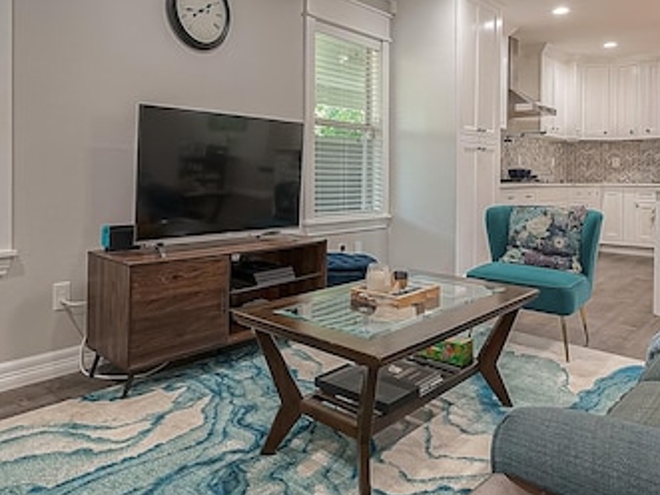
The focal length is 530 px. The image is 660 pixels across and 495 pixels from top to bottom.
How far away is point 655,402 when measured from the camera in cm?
162

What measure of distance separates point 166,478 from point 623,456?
1382 mm

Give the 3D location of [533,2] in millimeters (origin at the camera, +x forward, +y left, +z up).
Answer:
(4949, -1854, 2289)

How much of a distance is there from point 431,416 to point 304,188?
6.31ft

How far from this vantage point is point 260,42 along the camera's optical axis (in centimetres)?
338

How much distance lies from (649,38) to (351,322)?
254 inches

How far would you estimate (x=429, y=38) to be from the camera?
171 inches

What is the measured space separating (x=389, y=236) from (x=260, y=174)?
6.33ft

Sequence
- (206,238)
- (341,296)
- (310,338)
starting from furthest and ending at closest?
1. (206,238)
2. (341,296)
3. (310,338)

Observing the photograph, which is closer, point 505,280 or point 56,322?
point 56,322

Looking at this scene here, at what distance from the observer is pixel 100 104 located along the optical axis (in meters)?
2.52

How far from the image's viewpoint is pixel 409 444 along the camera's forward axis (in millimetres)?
2150

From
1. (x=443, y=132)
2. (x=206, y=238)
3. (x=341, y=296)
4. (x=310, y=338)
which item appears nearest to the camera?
(x=310, y=338)

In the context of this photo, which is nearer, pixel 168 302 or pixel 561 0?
pixel 168 302

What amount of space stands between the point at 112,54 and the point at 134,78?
0.56 ft

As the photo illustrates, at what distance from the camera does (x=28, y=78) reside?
2223mm

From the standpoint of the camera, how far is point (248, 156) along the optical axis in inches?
118

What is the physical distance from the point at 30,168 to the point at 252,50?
166 cm

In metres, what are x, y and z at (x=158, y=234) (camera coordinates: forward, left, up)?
(2.59, 0.88, 0.07)

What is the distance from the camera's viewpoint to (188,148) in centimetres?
266

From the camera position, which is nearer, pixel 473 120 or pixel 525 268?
pixel 525 268

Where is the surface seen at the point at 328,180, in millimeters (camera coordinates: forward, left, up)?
(4127, 36, 542)

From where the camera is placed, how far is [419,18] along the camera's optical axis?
4.37 meters
